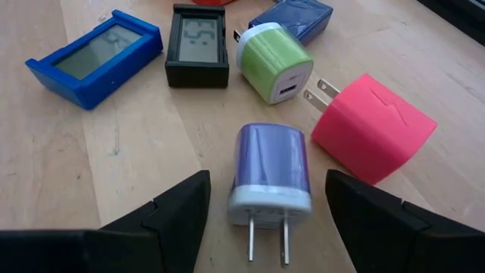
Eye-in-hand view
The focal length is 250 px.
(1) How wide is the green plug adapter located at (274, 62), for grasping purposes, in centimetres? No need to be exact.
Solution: I'd put it at 5 centimetres.
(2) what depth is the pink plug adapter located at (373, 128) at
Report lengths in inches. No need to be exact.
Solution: Roughly 4 inches.
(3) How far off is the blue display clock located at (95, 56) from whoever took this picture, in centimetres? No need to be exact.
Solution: Roughly 13 centimetres.
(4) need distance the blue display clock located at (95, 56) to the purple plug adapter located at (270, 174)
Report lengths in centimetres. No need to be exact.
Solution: Straight line: 12 centimetres.
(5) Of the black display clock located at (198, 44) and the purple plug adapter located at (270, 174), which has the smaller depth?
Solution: The nearer one is the purple plug adapter.
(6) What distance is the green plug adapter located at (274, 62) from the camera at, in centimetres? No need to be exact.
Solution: That's 12 centimetres.
